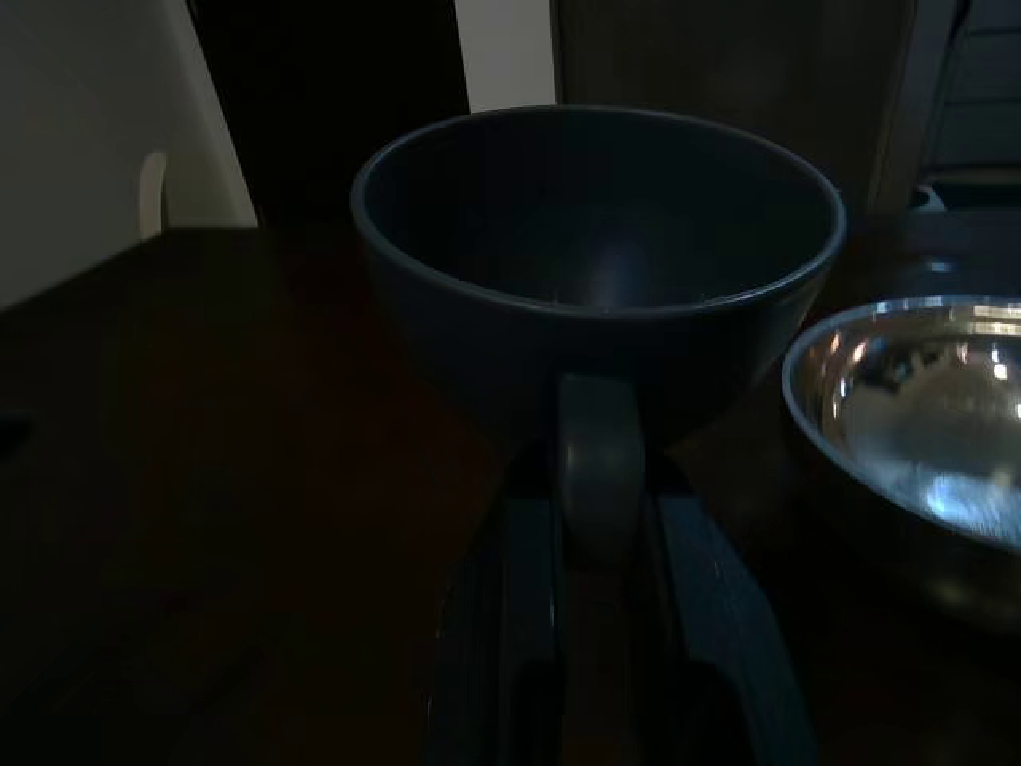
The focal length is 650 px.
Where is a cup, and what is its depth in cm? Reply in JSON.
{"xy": [599, 264], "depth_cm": 19.4}
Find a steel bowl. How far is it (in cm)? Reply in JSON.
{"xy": [918, 407], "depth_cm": 28.2}
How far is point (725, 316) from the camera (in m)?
0.096
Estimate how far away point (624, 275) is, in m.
0.193
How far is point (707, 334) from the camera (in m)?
0.096
